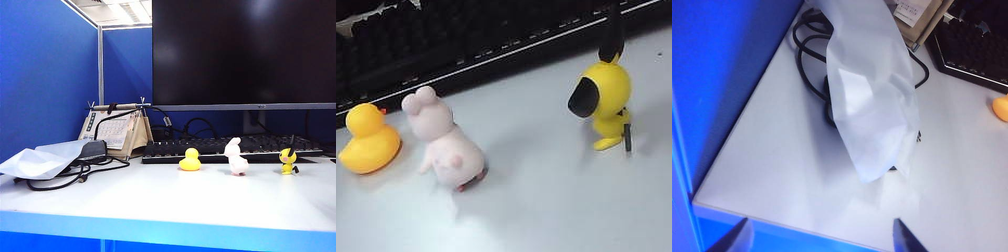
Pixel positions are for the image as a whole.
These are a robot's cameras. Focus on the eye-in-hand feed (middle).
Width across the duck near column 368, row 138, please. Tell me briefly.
About 45mm across.

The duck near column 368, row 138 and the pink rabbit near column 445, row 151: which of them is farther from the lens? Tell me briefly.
The duck is the farther one.

